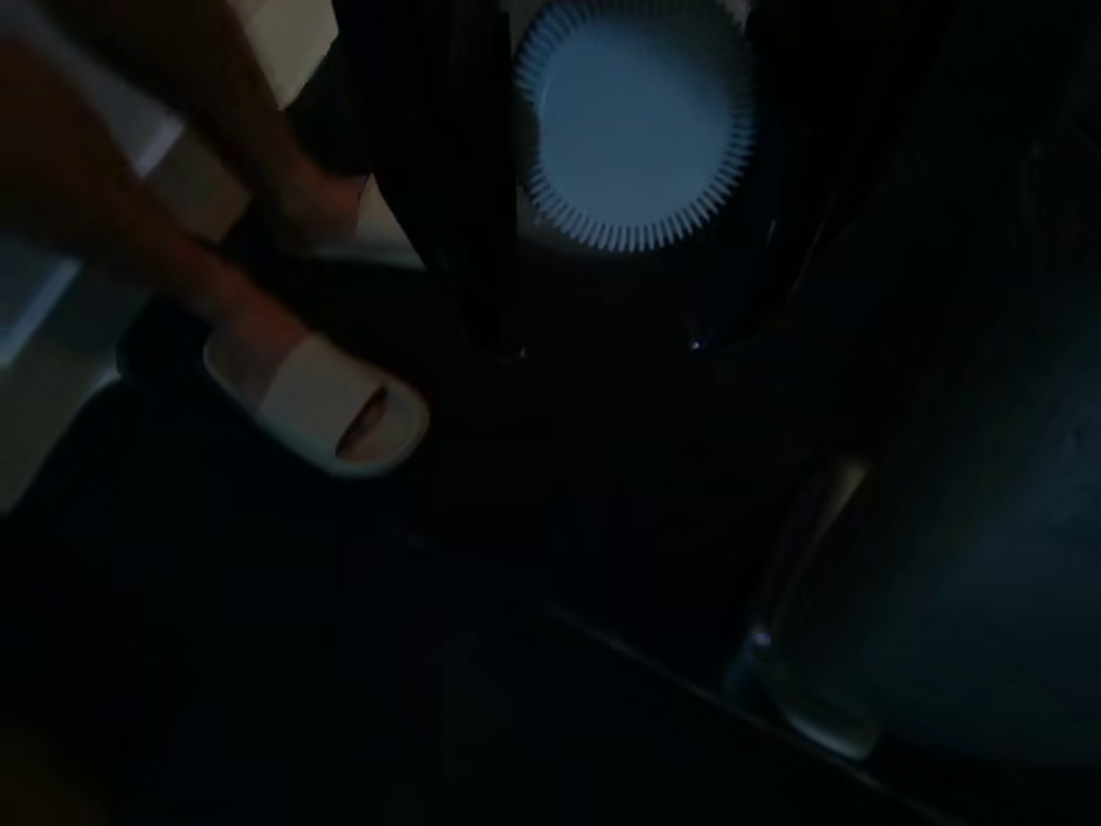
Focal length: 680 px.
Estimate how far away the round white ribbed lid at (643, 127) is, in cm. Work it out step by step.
Actual span ~ 2.6 cm
Opposite edges: (518, 127), (756, 127)
Apparent span = 756 - 518 = 238 px
Distance = focal length * actual span / apparent span = 680 * 2.6 / 238 = 7.4 cm
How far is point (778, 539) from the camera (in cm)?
55.6
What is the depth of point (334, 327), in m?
0.637
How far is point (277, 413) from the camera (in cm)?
56.8
